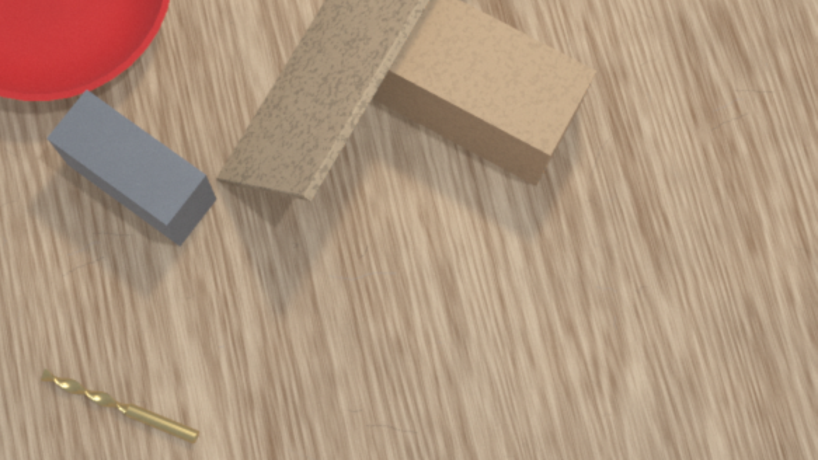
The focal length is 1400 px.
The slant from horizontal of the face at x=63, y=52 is 3°.
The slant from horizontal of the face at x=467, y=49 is 0°.
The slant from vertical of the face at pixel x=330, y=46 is 37°.
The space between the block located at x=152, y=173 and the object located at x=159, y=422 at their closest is 7 cm.
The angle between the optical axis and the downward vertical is 13°.
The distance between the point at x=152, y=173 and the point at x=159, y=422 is 10 cm.
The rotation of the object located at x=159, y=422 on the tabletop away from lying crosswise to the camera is 21°.
